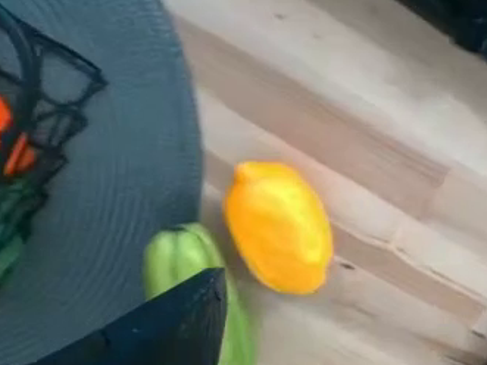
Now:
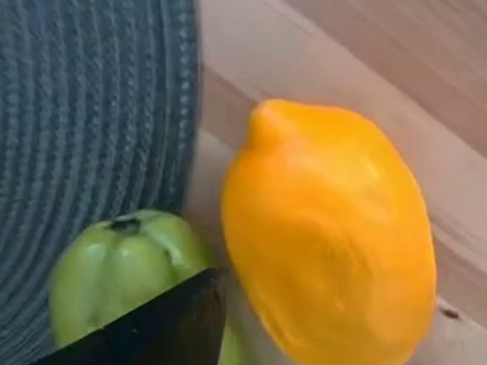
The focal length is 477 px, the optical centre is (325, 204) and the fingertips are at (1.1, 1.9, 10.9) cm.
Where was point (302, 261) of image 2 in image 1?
[267, 231]
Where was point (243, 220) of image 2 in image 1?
[238, 216]
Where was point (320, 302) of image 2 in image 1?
[276, 250]
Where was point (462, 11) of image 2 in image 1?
[323, 113]
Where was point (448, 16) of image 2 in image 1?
[317, 116]
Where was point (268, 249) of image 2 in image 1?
[250, 227]
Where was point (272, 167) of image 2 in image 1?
[248, 190]
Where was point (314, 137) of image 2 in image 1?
[265, 177]
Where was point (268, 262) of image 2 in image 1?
[251, 233]
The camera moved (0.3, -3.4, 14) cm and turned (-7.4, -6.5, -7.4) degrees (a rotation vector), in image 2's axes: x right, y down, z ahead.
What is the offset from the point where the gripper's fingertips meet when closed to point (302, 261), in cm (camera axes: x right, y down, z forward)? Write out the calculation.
Match in image 1: (267, 231)
Lens distortion: small
Corrected for the turn = (267, 231) rotated by (7.4, 6.5, 7.4) degrees = (322, 165)
Disparity in y = 165 - 261 = -96 px
Pixels from centre = 165 - 204 = -39 px
Depth = (focal length * move down - pixels from centre * move ahead) / disparity = (477 * (-3.4) - (-39) * 14) / (-96) = (-1621.8 - (-546)) / (-96) = -1075.8 / (-96) = 11.2 cm
Right of the camera = (x - centre x) * depth / focal length = (302 - 325) * 11.2 / 477 = -0.5 cm
Down from the camera = (y - centre y) * depth / focal length = (261 - 204) * 11.2 / 477 = 1.3 cm
From the fingertips = (right, down, depth) - fingertips = (-0.5, 1.3, 11.2) - (1.1, 1.9, 10.9) = (-1.6, -0.6, 0.3) cm
Between the fingers? yes
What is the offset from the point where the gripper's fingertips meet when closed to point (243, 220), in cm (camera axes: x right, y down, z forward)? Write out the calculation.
Match in image 1: (238, 216)
Lens distortion: small
Corrected for the turn = (238, 216) rotated by (7.4, 6.5, 7.4) degrees = (296, 147)
Disparity in y = 147 - 220 = -73 px
Pixels from centre = 147 - 204 = -57 px
Depth = (focal length * move down - pixels from centre * move ahead) / disparity = (477 * (-3.4) - (-57) * 14) / (-73) = (-1621.8 - (-798)) / (-73) = -823.8 / (-73) = 11.3 cm
Right of the camera = (x - centre x) * depth / focal length = (243 - 325) * 11.3 / 477 = -1.9 cm
Down from the camera = (y - centre y) * depth / focal length = (220 - 204) * 11.3 / 477 = 0.4 cm
From the fingertips = (right, down, depth) - fingertips = (-1.9, 0.4, 11.3) - (1.1, 1.9, 10.9) = (-3.0, -1.5, 0.4) cm
Between the fingers? maybe
